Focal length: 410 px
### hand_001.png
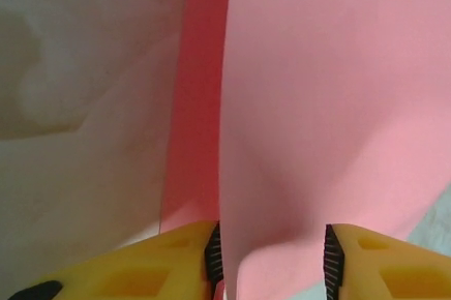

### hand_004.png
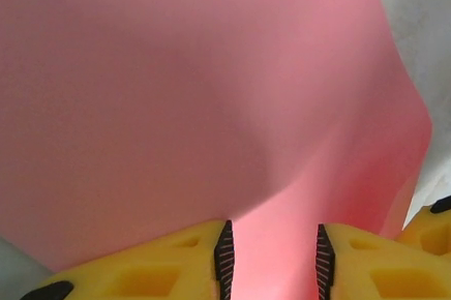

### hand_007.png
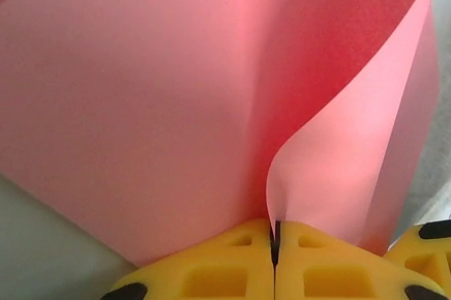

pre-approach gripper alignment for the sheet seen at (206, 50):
1.1 centimetres to the left; 4.9 centimetres up
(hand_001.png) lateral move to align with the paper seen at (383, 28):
2.8 centimetres to the right
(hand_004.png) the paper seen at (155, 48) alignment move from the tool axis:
2.2 centimetres to the left; 4.7 centimetres up
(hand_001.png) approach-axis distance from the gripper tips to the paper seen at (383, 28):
3.3 centimetres
